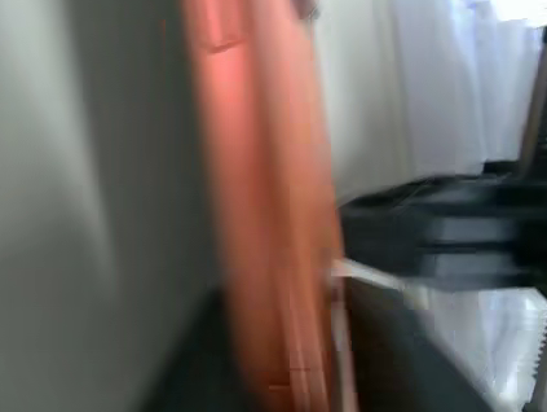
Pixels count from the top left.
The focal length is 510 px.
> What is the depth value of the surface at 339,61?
19.4 centimetres
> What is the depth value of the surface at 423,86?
26.4 centimetres
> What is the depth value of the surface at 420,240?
13.8 centimetres
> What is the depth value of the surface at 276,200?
6.4 centimetres
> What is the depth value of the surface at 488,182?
14.9 centimetres
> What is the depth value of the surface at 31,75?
8.8 centimetres
